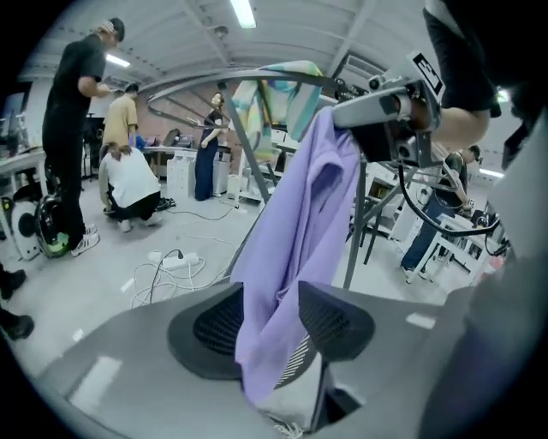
Q1. Is the gap between the camera and the spot at (252, 137) smaller than 10 centimetres?
1. No 2. Yes
A1. 1

Q2. Where along the depth axis is the spot at (377, 263), counting from the camera?
1. 61.2 centimetres 2. 120.1 centimetres
A2. 2

Q3. Report the depth value at the spot at (376, 263).
1. 119.4 centimetres 2. 353.4 centimetres 3. 205.4 centimetres
A3. 1

Q4. how much behind the spot at (312, 112) is the spot at (193, 180)
1. 150.1 centimetres 2. 83.8 centimetres
A4. 1

